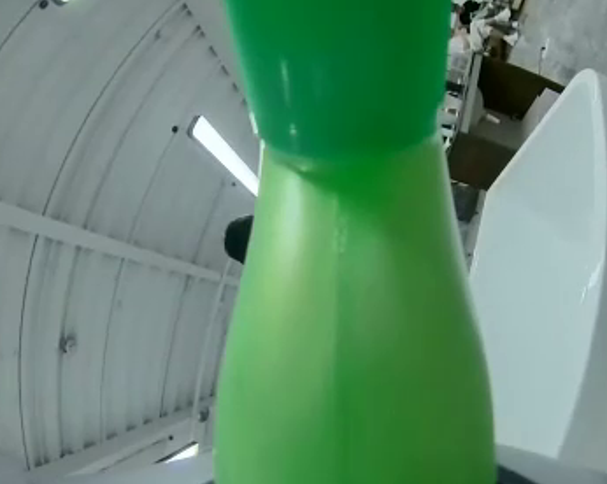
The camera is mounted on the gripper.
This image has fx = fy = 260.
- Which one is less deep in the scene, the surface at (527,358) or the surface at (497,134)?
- the surface at (527,358)
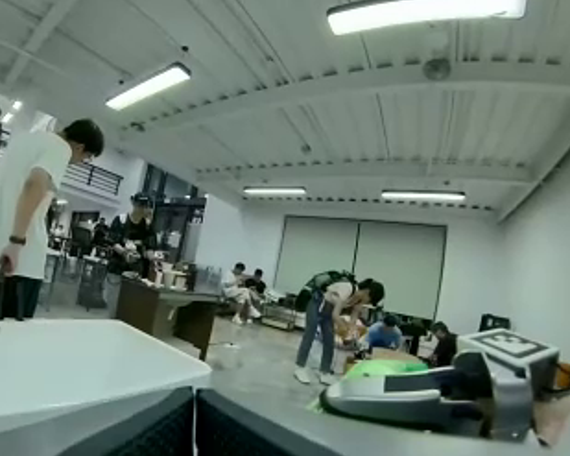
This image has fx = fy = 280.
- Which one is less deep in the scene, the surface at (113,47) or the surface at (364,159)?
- the surface at (113,47)
